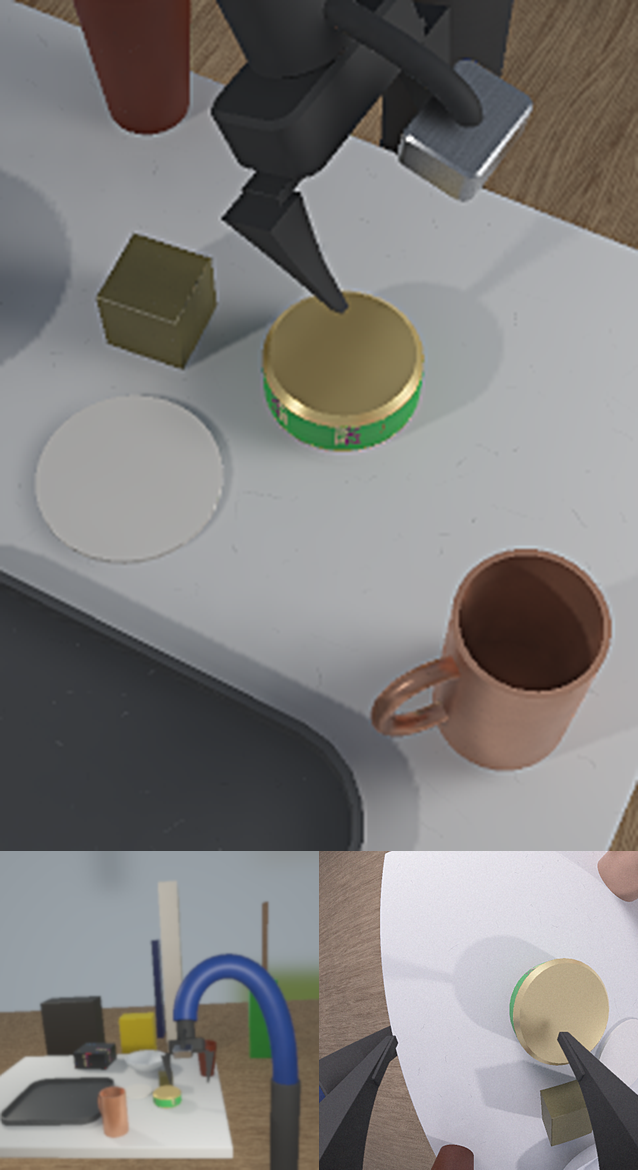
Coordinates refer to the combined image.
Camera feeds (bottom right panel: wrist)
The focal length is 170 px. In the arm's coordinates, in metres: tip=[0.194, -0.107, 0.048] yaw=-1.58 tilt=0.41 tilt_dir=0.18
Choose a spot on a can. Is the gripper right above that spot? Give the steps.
Can: pixel (558, 1008)
Going straight down, the gripper lands at: (482, 1019)
Gap right in the image: about 0.057 m
Gap up in the image: about 0.015 m
Image right, in the arm's axes = (cos(yaw), sin(yaw)) = (cos(-1.58), sin(-1.58)) = (-0.009, -1.000)
Image up, in the arm's axes = (-sin(yaw), cos(yaw)) = (1.000, -0.009)
Move = gap right * image right + gap up * image up = 0.057 * (-0.009, -1.000) + 0.015 * (1.000, -0.009) = (0.014, -0.057) m
Target = tip + move = (0.194, -0.107) + (0.014, -0.057) = (0.208, -0.164) m
Length of the move = sqrt(0.014^2 + (-0.057)^2) = 0.059 m
Lined up (within 0.02 m)? 0.059 >= 0.02, so no
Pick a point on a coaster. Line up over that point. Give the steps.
Coaster: pixel (627, 1050)
Going straight down, the gripper lands at: (482, 1019)
Gap right in the image: about 0.170 m
Gap up in the image: about -0.040 m
Image right, in the arm's axes = (cos(yaw), sin(yaw)) = (cos(-1.58), sin(-1.58)) = (-0.009, -1.000)
Image up, in the arm's axes = (-sin(yaw), cos(yaw)) = (1.000, -0.009)
Move = gap right * image right + gap up * image up = 0.170 * (-0.009, -1.000) + (-0.040) * (1.000, -0.009) = (-0.042, -0.170) m
Target = tip + move = (0.194, -0.107) + (-0.042, -0.170) = (0.152, -0.277) m
Length of the move = sqrt((-0.042)^2 + (-0.170)^2) = 0.175 m
Lined up to begin with (within 0.02 m)? 0.175 >= 0.02, so no
